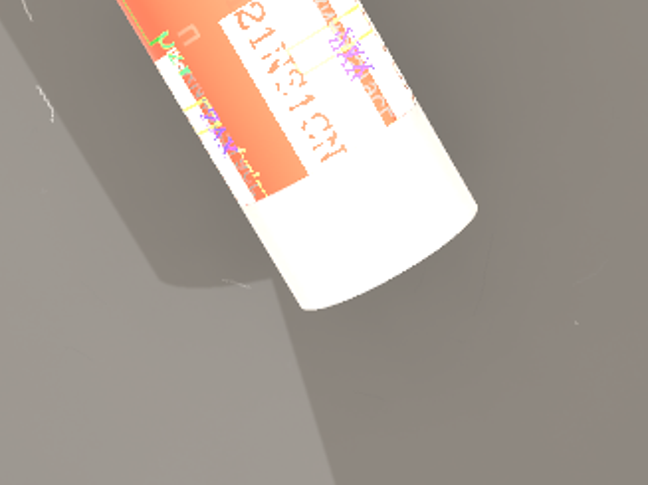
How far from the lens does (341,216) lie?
207 millimetres

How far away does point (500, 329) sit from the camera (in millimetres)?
243

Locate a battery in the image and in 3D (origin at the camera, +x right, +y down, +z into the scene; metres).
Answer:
(296, 96), at (-0.004, -0.022, 0.203)

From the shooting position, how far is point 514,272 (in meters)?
0.241

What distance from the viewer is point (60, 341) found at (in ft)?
0.804

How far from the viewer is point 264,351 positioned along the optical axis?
24.5 centimetres

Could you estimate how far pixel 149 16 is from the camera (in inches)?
8.12
